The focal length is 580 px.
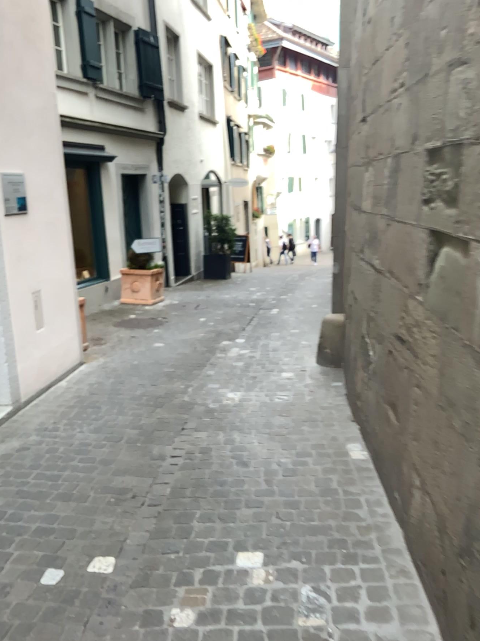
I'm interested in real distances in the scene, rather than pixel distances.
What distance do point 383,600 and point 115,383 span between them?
3279 millimetres

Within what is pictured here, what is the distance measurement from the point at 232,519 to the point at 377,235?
1.66m

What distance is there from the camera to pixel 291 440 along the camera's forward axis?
12.1 feet

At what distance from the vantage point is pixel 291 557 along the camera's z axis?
2.50 m

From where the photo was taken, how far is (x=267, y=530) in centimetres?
274

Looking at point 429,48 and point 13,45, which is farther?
point 13,45

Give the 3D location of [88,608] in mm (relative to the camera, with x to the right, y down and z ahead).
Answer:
(-576, 1096, 2248)

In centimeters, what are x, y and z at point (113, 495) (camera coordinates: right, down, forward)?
(-67, 92, 311)

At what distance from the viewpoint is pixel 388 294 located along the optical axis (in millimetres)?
2964

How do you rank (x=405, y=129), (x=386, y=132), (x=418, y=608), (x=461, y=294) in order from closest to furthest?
1. (x=461, y=294)
2. (x=418, y=608)
3. (x=405, y=129)
4. (x=386, y=132)

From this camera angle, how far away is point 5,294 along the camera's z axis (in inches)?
161

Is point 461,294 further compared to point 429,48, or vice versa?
point 429,48

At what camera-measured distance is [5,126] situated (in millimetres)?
4025

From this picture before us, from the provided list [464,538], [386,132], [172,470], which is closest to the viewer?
[464,538]

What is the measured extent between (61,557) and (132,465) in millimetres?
898

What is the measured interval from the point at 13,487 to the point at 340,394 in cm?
249

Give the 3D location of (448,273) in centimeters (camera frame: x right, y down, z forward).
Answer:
(67, -15, 187)

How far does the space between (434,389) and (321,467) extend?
50.5 inches

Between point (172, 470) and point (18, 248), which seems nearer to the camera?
point (172, 470)

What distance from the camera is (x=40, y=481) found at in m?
3.27

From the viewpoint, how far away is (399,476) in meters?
2.67

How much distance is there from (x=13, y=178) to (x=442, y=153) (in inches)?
124

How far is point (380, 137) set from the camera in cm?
301
